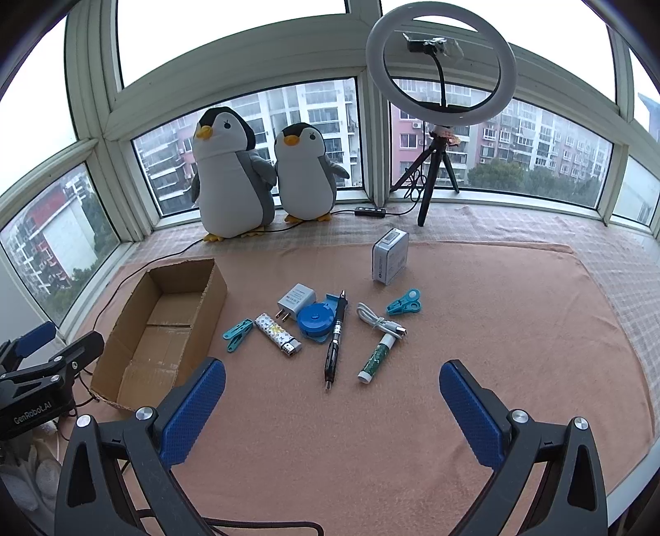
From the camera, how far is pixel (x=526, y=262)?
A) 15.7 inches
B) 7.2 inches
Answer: A
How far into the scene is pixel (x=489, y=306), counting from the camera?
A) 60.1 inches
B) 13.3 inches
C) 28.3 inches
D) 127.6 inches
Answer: B
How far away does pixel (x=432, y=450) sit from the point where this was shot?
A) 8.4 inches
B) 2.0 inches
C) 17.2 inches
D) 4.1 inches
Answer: A
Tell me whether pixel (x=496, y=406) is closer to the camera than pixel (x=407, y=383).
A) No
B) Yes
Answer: B
